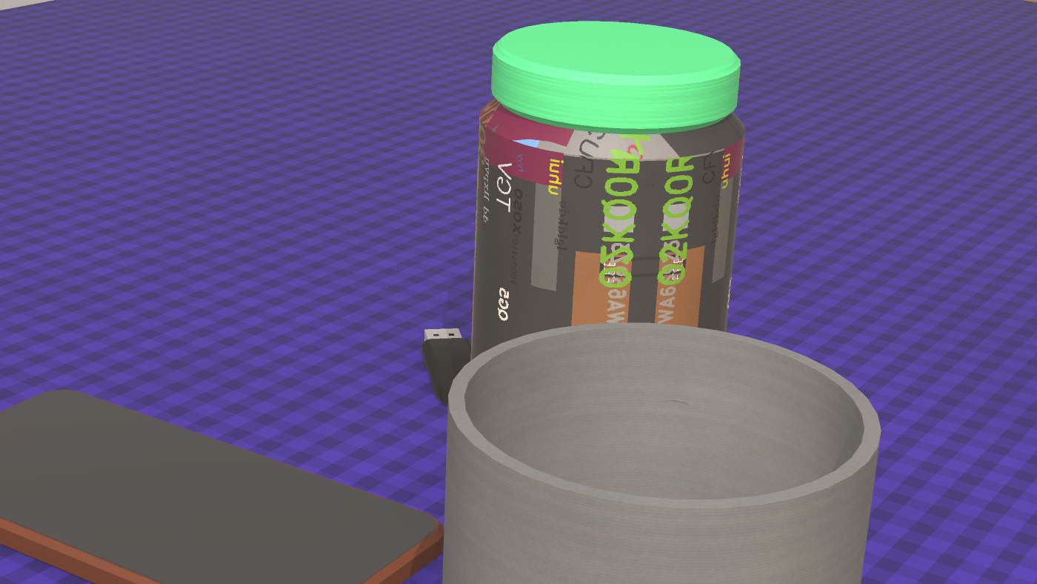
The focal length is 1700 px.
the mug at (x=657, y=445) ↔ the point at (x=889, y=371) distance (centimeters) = 24.9
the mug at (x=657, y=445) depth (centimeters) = 36.0
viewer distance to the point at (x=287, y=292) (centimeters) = 63.3
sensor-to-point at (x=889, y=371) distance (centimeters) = 58.8
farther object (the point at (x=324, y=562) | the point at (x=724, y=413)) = point at (x=324, y=562)
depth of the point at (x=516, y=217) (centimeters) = 43.7
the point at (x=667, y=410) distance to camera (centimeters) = 35.7
